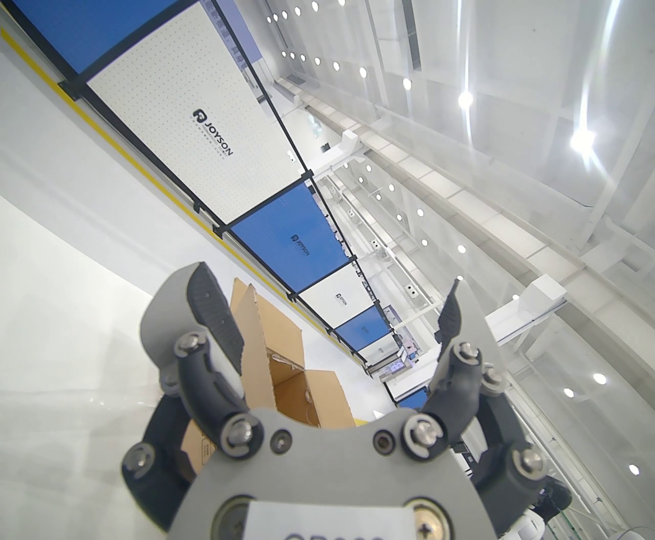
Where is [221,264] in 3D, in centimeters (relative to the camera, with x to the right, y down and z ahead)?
(-106.5, -6.1, 230.8)

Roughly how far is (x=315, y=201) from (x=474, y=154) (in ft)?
24.90

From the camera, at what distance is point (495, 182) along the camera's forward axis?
305.22 inches

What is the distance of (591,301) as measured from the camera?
5.84 m

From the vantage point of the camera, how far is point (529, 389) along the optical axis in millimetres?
8501

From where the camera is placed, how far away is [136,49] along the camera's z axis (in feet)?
4.81

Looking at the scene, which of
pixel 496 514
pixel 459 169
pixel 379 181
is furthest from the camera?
pixel 379 181

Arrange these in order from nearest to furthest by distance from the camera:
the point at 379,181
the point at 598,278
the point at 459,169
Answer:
1. the point at 598,278
2. the point at 459,169
3. the point at 379,181

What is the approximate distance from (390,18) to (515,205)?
7053mm

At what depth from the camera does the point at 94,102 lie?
156.5 cm

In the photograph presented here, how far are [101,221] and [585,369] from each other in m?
10.94

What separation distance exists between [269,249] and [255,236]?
0.26 meters

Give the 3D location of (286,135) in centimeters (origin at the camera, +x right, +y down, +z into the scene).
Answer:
(-43.0, -123.2, 220.5)

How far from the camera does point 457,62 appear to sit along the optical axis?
6.59m

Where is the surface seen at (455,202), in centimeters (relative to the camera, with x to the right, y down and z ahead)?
(424.7, -236.6, 847.6)

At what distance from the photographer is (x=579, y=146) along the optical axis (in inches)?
217.28

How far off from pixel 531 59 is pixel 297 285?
7533 mm

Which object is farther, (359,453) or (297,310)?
(297,310)

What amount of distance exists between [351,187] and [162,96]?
36.275 feet

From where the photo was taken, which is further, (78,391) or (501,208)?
(501,208)

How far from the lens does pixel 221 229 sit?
100.98 inches

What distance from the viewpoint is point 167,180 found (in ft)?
7.07

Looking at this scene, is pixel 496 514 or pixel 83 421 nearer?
pixel 496 514
